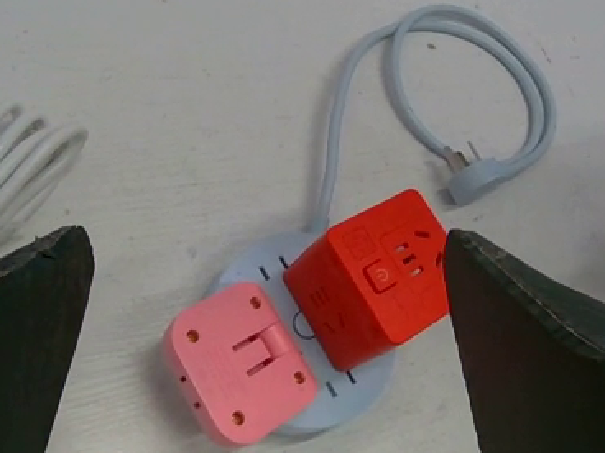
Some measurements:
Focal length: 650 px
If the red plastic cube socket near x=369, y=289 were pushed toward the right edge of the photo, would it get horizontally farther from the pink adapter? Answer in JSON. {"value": "yes"}
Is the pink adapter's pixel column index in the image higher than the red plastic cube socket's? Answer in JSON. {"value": "no"}
